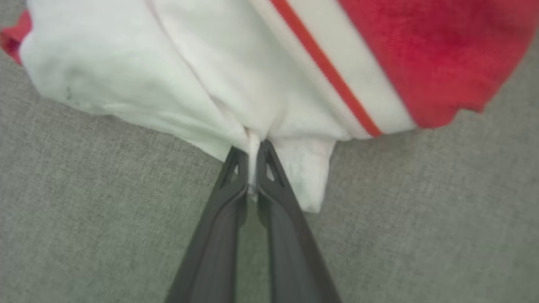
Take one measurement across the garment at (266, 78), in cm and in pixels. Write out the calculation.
True size ≈ 14.5 cm
Edges: (31, 78), (505, 78)
Apparent size = 505 − 31 = 474 px
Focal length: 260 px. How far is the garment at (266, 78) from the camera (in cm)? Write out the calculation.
Distance from the camera = focal length × true size / apparent size = 260 × 14.5 / 474 = 8.0 cm
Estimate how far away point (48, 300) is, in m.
0.110
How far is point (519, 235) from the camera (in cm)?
10.6
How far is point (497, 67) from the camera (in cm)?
6.9
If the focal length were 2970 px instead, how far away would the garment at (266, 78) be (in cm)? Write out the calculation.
Distance from the camera = focal length × true size / apparent size = 2970 × 14.5 / 474 = 90.9 cm
